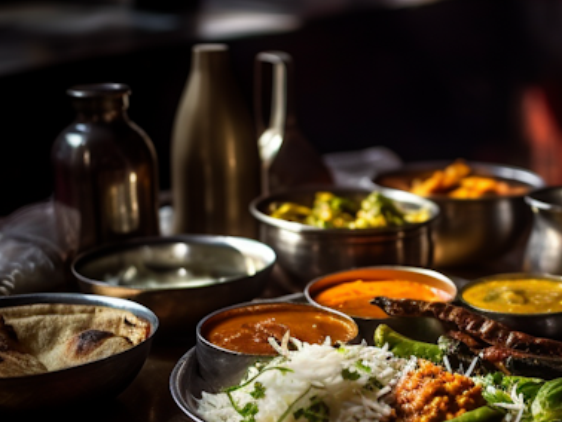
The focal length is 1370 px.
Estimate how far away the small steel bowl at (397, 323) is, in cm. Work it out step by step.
Edges: (304, 296), (457, 291)
Real span: about 10.9 cm
Span in pixels = sqrt((457 - 304)^2 + (296 - 291)^2) = 153 px
Depth = focal length * real span / span in pixels = 1370 * 10.9 / 153 = 97.6 cm
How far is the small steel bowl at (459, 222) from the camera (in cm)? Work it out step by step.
Edges: (373, 180), (543, 180)
Real span: about 14.0 cm
Span in pixels = 543 - 373 = 170 px
Depth = focal length * real span / span in pixels = 1370 * 14.0 / 170 = 112.8 cm
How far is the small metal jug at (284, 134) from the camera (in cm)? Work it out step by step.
Edges: (277, 52), (297, 188)
Real span: about 12.2 cm
Span in pixels = sqrt((297 - 277)^2 + (188 - 52)^2) = 137 px
Depth = focal length * real span / span in pixels = 1370 * 12.2 / 137 = 122.0 cm
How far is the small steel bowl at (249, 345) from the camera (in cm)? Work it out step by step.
Edges: (199, 375), (352, 319)
Real span: about 10.2 cm
Span in pixels = sqrt((352 - 199)^2 + (375 - 319)^2) = 163 px
Depth = focal length * real span / span in pixels = 1370 * 10.2 / 163 = 85.7 cm
